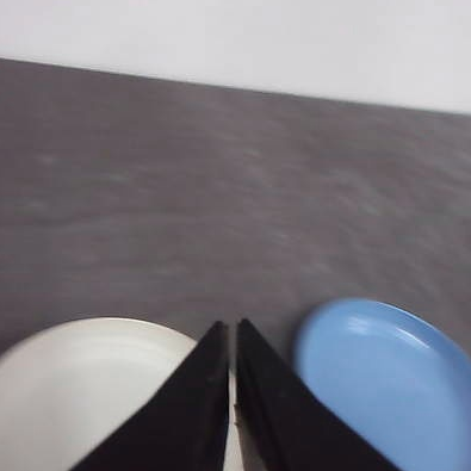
the blue plate at x=402, y=396 side-to-side offset from the fingertips (cm):
15.3 right
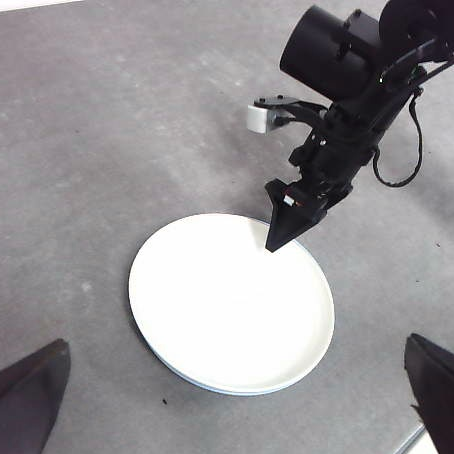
the white plate at x=223, y=309 side-to-side offset from the fingertips (cm):
1.7 left
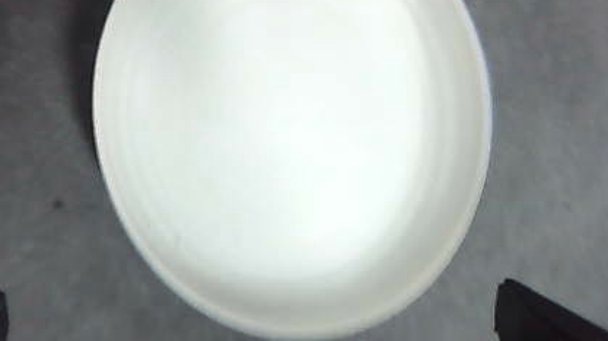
the white plate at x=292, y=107 side-to-side offset from the fingertips (cm):
1.7 right
